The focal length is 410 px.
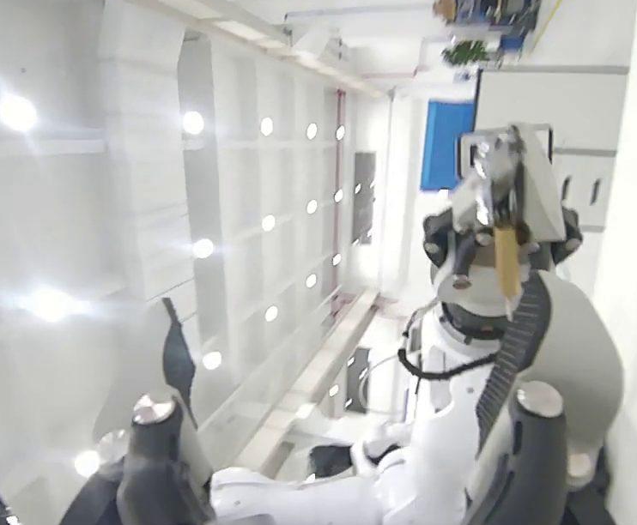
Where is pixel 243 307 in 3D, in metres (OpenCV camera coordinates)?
(-1.001, 0.628, 5.868)

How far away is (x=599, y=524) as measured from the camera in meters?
0.081

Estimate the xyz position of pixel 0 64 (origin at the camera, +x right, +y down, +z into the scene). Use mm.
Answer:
(-2415, -1515, 3146)

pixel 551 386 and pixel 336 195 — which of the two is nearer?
pixel 551 386

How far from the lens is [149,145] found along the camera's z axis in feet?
13.726

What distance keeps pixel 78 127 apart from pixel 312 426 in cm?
494.9

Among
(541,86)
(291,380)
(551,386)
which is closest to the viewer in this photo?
(551,386)

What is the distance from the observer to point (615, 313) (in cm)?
49.1

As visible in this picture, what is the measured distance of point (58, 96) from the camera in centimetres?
358.0

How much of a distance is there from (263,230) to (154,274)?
216.4 cm

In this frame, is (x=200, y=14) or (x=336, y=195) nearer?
(x=200, y=14)

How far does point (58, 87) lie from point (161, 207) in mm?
1376

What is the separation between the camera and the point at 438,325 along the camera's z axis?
0.341 metres

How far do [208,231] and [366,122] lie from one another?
12.699 feet

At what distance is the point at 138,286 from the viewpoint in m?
4.241

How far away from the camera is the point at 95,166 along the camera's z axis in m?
3.922

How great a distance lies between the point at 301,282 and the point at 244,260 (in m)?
1.671

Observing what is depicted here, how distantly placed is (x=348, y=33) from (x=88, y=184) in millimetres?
3904

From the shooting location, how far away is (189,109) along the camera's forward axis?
4.899m

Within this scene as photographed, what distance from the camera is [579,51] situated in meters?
3.536

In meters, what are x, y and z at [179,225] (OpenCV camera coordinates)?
(-1.528, -0.431, 4.746)

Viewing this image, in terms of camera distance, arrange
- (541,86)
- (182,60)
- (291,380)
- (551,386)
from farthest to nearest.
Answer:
(291,380)
(182,60)
(541,86)
(551,386)

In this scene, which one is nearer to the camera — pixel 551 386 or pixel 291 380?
pixel 551 386
